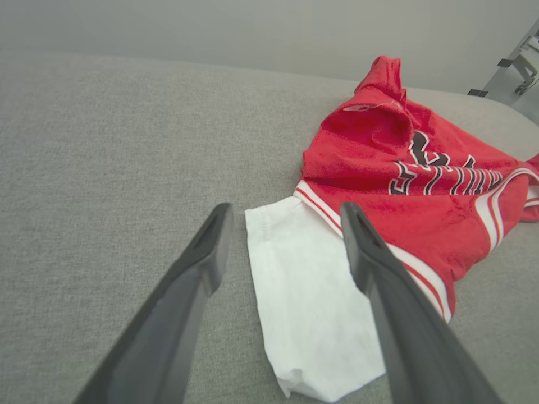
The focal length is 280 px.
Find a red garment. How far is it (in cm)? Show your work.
Position in the image: (444, 192)
Edge pixels: (342, 105), (504, 236)
Span in pixels = sqrt((504 - 342)**2 + (236 - 105)**2) = 208 px
Real span ~ 18.1 cm
Distance from the camera = focal length * real span / span in pixels = 280 * 18.1 / 208 = 24.4 cm
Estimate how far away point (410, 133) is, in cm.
27.7
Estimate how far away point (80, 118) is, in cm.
24.4
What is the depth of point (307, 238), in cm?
20.5
